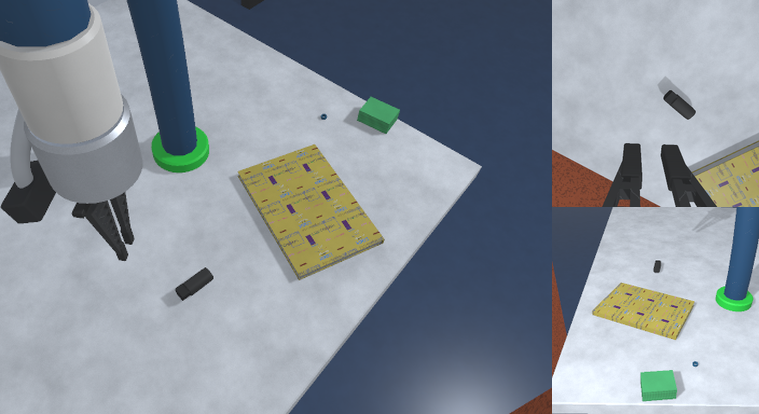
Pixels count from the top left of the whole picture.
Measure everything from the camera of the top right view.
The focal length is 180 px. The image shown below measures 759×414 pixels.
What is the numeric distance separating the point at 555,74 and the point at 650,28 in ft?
0.505

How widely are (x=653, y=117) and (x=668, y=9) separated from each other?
0.155 m

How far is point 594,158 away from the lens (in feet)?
0.991

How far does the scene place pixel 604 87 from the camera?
0.852ft

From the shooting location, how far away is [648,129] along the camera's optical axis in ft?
0.956

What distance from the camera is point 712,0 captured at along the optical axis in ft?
0.775

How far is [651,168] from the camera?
1.048 feet

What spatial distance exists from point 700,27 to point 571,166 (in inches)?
28.91

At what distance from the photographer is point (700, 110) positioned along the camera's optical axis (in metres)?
0.288

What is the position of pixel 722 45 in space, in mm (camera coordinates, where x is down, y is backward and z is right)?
(-79, -257, 90)

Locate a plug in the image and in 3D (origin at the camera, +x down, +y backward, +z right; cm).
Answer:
(679,105), at (0.2, -26.2, 3.3)

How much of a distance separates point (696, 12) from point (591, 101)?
0.630 ft

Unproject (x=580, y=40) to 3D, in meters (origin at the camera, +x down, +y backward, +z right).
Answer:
(-0.088, -0.233, -0.105)

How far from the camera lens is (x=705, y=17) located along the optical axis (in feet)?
0.796

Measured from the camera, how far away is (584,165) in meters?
0.305
